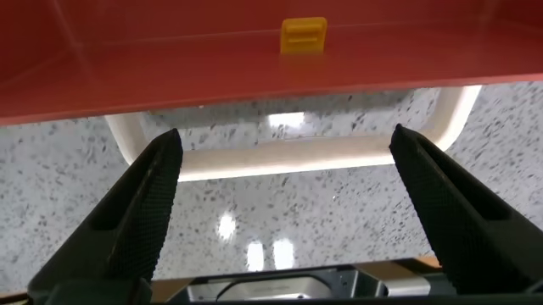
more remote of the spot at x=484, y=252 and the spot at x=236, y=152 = the spot at x=236, y=152
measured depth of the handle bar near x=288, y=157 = 13 cm
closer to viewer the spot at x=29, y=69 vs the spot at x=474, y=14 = the spot at x=29, y=69
